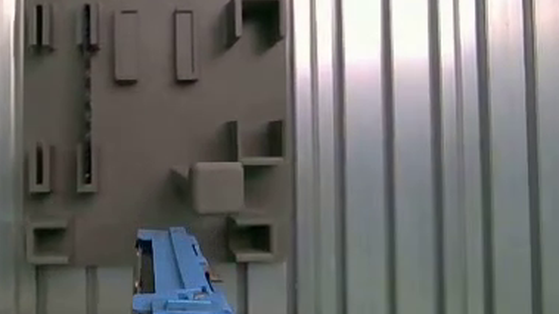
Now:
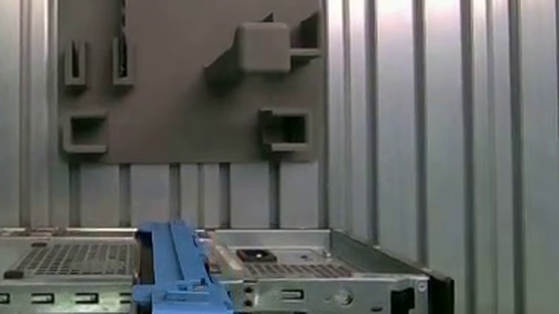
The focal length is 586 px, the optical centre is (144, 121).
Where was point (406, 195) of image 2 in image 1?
[375, 295]
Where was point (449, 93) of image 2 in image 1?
[418, 191]
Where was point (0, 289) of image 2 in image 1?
out of view
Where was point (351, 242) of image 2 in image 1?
out of view
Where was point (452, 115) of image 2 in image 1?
[421, 214]
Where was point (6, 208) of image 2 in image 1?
out of view
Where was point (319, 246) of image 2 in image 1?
out of view
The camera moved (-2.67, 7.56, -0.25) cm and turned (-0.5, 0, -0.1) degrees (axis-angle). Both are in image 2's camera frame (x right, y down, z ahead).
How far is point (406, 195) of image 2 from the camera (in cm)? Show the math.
Same point in image 1: (375, 295)
Lens distortion: small
With the camera's turn undone = (375, 295) rotated by (0.5, 0, 0.1) degrees = (374, 290)
Parallax in y = 290 - 195 = 95 px
Pixels from centre = 290 - 121 = 169 px
Depth = (focal length * move down - pixels from centre * move ahead) / parallax = (586 * 7.56 - 169 * (-0.25)) / 95 = (4430.16 - (-42.25)) / 95 = 4472.41 / 95 = 47.1 cm
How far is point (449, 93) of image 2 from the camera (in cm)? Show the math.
Same point in image 1: (418, 191)
Lens distortion: small
With the camera's turn undone = (418, 191) rotated by (0.5, 0, 0.1) degrees = (418, 186)
Parallax in y = 186 - 93 = 93 px
Pixels from centre = 186 - 121 = 65 px
Depth = (focal length * move down - pixels from centre * move ahead) / parallax = (586 * 7.56 - 65 * (-0.25)) / 93 = (4430.16 - (-16.25)) / 93 = 4446.41 / 93 = 47.8 cm
